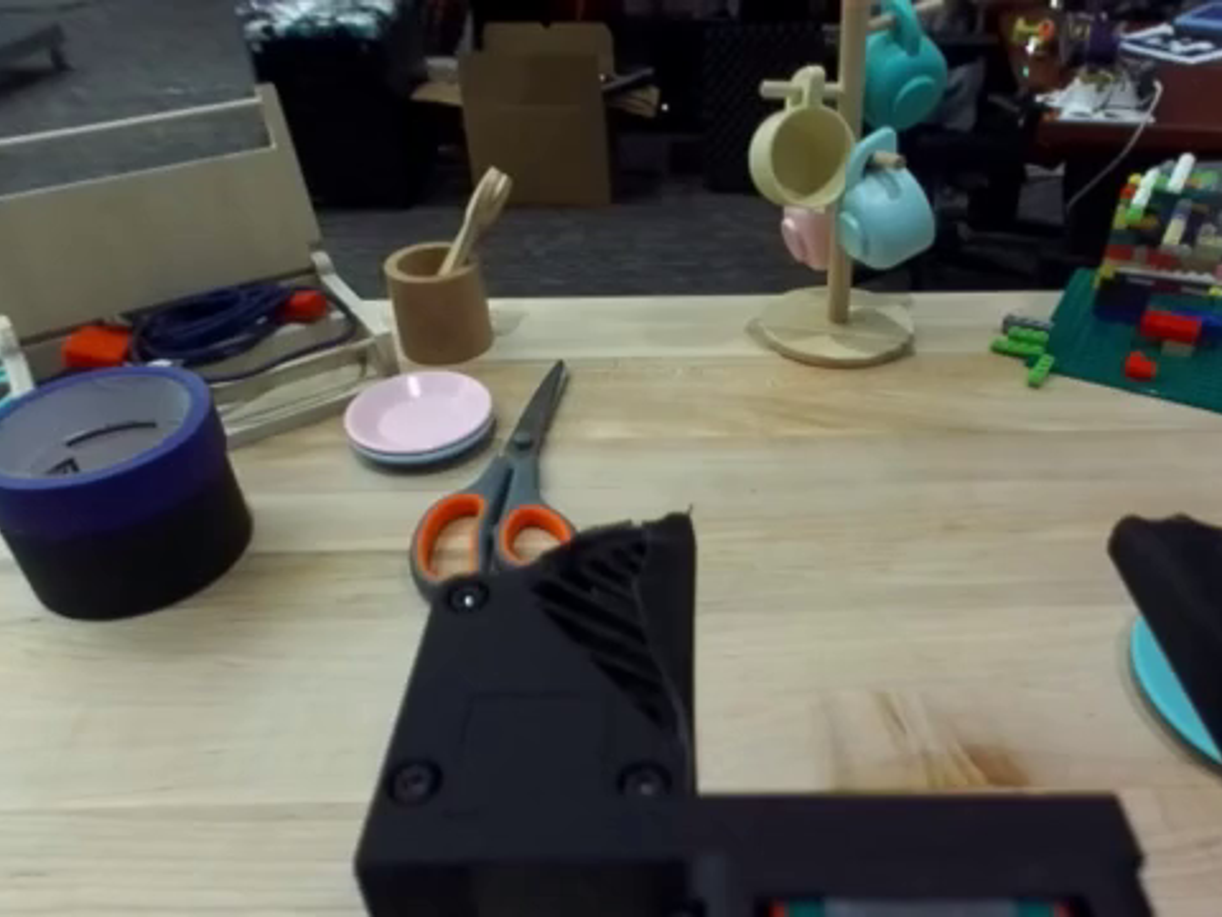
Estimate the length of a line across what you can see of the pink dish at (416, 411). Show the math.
Real size: about 7.8 cm
Edges: (344, 417), (489, 408)
Size in the image = sqrt((489 - 344)^2 + (417 - 408)^2) = 145 px
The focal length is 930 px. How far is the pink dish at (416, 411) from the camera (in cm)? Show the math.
Depth = focal length * real size / size in the image = 930 * 7.8 / 145 = 50.0 cm
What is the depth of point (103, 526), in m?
0.380
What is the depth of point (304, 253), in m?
0.594
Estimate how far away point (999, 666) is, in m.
0.384
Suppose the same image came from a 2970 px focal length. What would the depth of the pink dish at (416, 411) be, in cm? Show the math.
Depth = focal length * real size / size in the image = 2970 * 7.8 / 145 = 159.8 cm
